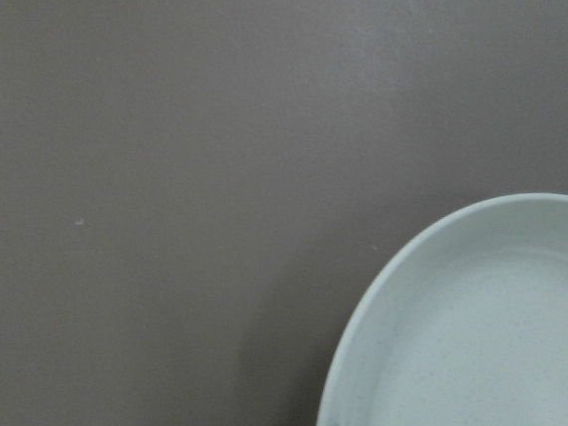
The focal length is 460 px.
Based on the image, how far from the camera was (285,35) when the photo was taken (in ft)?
0.688

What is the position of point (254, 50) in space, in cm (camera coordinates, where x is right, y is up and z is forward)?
(-1.3, 7.2, 20.4)

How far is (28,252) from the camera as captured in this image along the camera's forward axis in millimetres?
162

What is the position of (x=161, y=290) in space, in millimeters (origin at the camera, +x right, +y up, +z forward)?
(-44, -28, 167)

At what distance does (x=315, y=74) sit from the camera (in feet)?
0.677

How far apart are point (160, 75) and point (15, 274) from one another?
94mm

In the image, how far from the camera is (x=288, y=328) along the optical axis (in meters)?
0.171

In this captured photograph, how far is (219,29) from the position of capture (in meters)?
0.204

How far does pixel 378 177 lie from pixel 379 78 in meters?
0.050

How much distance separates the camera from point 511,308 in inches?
7.31

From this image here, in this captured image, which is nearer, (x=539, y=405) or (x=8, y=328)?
(x=8, y=328)

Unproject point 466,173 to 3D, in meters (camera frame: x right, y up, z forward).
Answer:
(0.082, 0.018, 0.206)

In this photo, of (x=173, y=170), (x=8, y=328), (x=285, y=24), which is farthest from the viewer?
(x=285, y=24)

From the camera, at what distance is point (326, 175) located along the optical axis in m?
0.193

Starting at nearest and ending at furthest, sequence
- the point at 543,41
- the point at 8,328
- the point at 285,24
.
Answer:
the point at 8,328
the point at 285,24
the point at 543,41

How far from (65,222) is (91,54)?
0.071m

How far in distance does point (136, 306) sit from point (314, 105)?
0.110m

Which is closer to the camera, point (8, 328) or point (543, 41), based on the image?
point (8, 328)

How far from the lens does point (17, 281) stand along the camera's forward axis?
0.521 feet

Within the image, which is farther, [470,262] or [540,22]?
[540,22]

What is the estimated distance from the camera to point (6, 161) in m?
0.170

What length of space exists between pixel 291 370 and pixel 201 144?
9.4 cm

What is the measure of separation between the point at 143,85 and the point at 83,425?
12.7 cm
